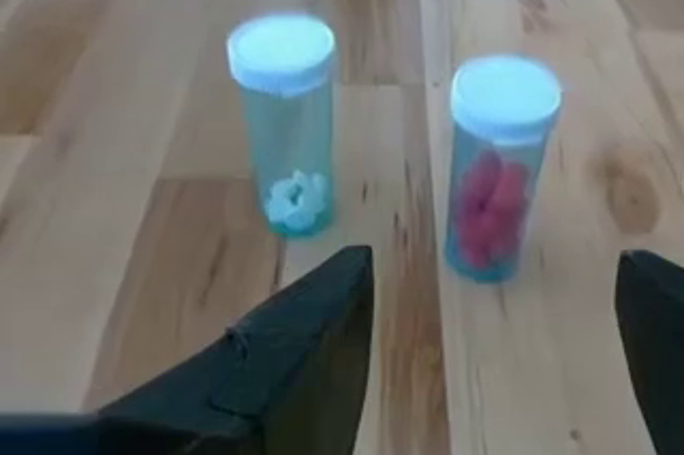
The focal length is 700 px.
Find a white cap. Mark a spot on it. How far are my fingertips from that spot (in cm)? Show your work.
Where the fingertips would meet: pixel (509, 282), depth ≈ 11.0 cm
White cap: pixel (281, 45), depth ≈ 17.0 cm
Ahead = object depth − fingertip depth = 17.0 − 11.0 = 6.0 cm
Right of the fingertips ≈ -5.0 cm
Down from the fingertips ≈ -4.8 cm
Straight-line distance = √(ahead² + right² + down²) = √(6.0² + (-5.0)² + (-4.8)²) = 9.2 cm
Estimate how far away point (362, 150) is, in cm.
23.6
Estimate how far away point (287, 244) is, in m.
0.204
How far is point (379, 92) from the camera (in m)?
0.259
